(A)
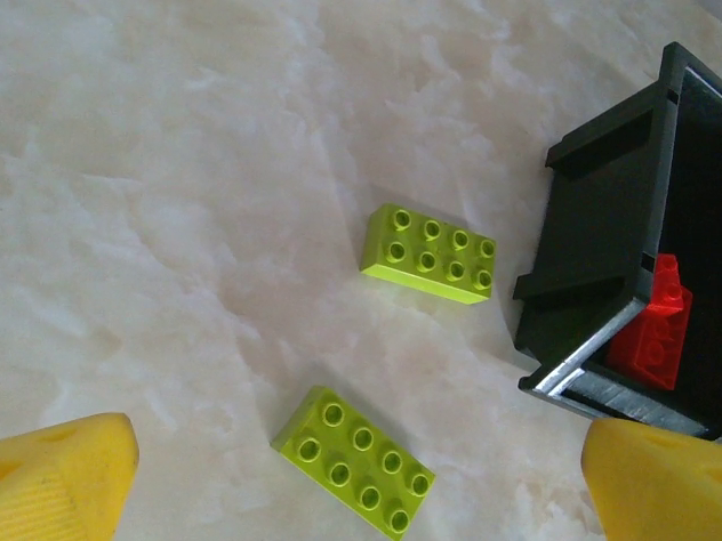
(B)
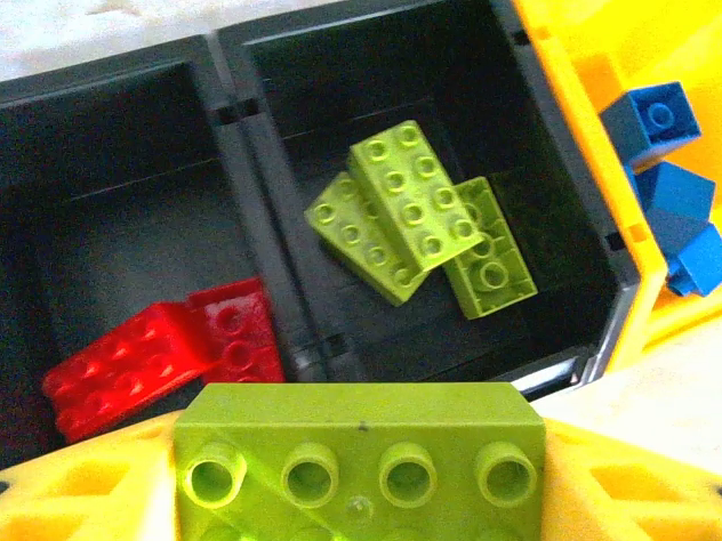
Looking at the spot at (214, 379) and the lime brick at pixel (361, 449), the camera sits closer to the lime brick at pixel (361, 449).
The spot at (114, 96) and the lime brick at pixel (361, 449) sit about 15.8 cm from each other.
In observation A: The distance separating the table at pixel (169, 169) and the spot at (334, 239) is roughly 8.0 cm.
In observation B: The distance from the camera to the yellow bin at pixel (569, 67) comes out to 18.0 cm.
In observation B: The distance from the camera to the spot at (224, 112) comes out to 15.9 cm.
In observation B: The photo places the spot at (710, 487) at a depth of 6.5 cm.
